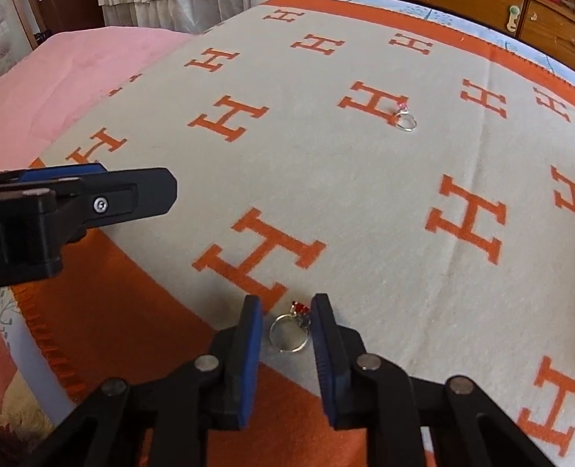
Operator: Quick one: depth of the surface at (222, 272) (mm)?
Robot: around 144 mm
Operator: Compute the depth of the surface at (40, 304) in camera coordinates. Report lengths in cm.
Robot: around 13.6 cm
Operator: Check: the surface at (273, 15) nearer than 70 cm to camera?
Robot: yep
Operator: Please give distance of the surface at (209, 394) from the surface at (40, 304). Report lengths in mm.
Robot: around 143 mm
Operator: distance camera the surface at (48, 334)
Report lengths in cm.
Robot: around 12.5 cm
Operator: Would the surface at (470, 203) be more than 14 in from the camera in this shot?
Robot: nope
